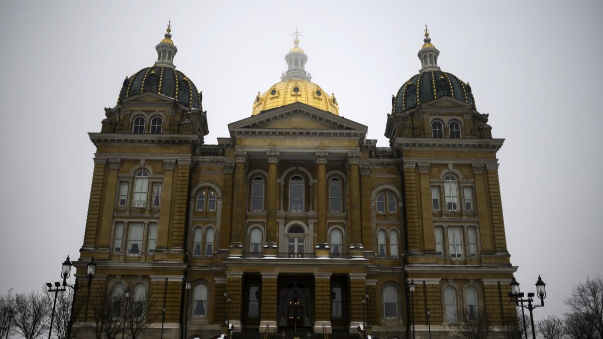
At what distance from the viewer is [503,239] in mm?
49781

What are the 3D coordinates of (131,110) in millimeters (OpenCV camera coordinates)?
(-15704, -5474, 53219)

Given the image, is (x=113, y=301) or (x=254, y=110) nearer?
(x=113, y=301)

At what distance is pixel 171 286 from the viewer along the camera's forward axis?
47594mm

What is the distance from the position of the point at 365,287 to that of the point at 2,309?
107ft

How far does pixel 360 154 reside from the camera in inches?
2047

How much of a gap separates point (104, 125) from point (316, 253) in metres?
22.7

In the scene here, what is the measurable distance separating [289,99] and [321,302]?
32.0m

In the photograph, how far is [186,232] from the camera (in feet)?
165

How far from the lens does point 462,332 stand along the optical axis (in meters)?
43.8

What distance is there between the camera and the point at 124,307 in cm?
4203

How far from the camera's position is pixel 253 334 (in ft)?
143

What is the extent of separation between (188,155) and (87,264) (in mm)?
12468

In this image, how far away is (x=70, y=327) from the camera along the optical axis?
3017cm

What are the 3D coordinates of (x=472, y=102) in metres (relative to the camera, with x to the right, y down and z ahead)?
(16.80, -6.63, 56.78)

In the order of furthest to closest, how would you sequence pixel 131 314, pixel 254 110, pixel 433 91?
pixel 254 110
pixel 433 91
pixel 131 314

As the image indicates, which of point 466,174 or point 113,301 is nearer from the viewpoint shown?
point 113,301

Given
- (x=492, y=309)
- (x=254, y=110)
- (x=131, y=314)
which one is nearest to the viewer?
(x=131, y=314)

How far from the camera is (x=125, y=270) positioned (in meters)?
48.0

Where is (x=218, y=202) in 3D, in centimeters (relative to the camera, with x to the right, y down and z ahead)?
(-749, 294, 5194)

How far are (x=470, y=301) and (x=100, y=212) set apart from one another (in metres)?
32.4

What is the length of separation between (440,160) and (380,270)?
11.3 meters
